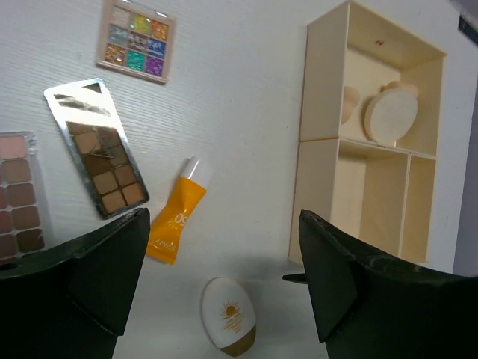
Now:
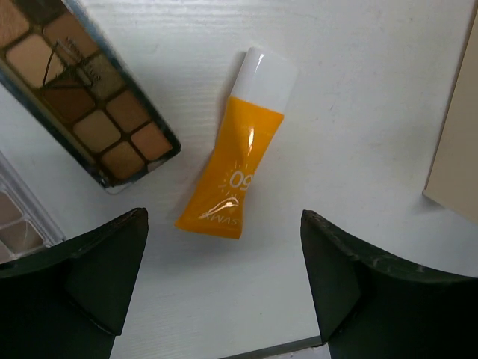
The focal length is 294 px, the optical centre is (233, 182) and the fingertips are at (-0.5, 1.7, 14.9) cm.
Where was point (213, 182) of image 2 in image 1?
[165, 220]
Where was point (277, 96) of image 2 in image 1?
[204, 180]
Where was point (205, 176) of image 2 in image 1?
[161, 217]
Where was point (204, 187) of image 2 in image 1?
[158, 223]
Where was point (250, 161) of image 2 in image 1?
[187, 209]
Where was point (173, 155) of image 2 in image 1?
[144, 203]
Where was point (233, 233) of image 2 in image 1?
[170, 259]
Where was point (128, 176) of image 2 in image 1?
[114, 212]
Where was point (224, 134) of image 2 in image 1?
[174, 194]
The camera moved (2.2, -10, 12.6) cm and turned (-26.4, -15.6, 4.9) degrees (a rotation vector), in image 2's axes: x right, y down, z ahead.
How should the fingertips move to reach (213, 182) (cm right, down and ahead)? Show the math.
Same point in image 1: (165, 220)
Lens distortion: small
Corrected for the turn = (165, 220) rotated by (26.4, 15.6, -4.9) degrees = (244, 83)
Shift in y = 83 - 182 = -99 px
Pixels from centre = 83 - 182 = -99 px
Depth = (focal length * move down - pixels from centre * move ahead) / shift = (294 * (-10) - (-99) * 12.6) / (-99) = (-2940 - (-1247.4)) / (-99) = -1692.6 / (-99) = 17.1 cm
Right of the camera = (x - centre x) * depth / focal length = (213 - 233) * 17.1 / 294 = -1.2 cm
Down from the camera = (y - centre y) * depth / focal length = (182 - 182) * 17.1 / 294 = 0.0 cm
From the fingertips = (right, down, depth) - fingertips = (-1.2, 0.0, 17.1) - (-0.5, 1.7, 14.9) = (-0.7, -1.7, 2.2) cm
Between the fingers? no
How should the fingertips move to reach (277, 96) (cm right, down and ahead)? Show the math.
Same point in image 1: (204, 180)
Lens distortion: small
Corrected for the turn = (204, 180) rotated by (26.4, 15.6, -4.9) degrees = (281, 31)
Shift in y = 31 - 96 = -65 px
Pixels from centre = 31 - 182 = -151 px
Depth = (focal length * move down - pixels from centre * move ahead) / shift = (294 * (-10) - (-151) * 12.6) / (-65) = (-2940 - (-1902.6)) / (-65) = -1037.4 / (-65) = 16.0 cm
Right of the camera = (x - centre x) * depth / focal length = (277 - 233) * 16.0 / 294 = 2.4 cm
Down from the camera = (y - centre y) * depth / focal length = (96 - 182) * 16.0 / 294 = -4.7 cm
From the fingertips = (right, down, depth) - fingertips = (2.4, -4.7, 16.0) - (-0.5, 1.7, 14.9) = (2.9, -6.4, 1.1) cm
Between the fingers? no
